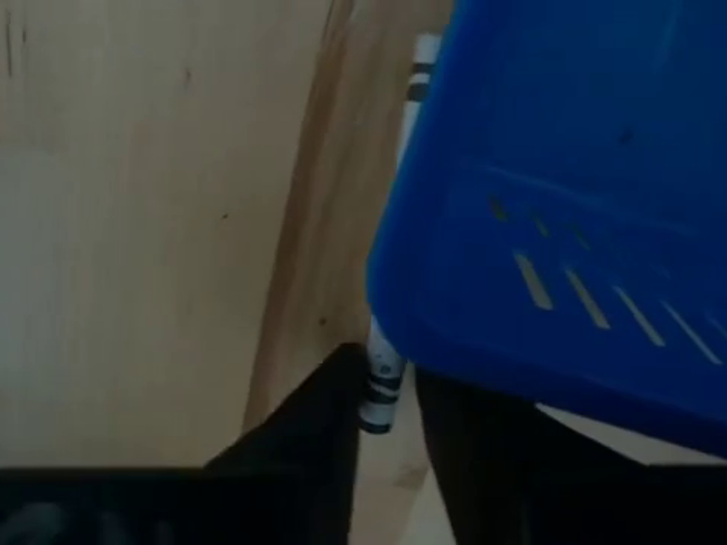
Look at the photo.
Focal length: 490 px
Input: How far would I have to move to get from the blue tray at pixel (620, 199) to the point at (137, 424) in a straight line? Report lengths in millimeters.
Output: approx 116 millimetres
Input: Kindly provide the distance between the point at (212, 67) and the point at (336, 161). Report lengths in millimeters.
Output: roughly 29 millimetres
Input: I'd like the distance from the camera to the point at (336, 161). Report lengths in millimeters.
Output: I'd say 98 millimetres.
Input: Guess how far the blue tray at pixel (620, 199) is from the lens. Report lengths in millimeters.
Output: That's 93 millimetres.
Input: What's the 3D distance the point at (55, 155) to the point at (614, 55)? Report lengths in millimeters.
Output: Somewhere around 108 millimetres.
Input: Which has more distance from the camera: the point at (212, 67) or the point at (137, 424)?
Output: That would be the point at (137, 424).
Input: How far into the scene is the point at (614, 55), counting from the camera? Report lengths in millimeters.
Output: 87 millimetres.
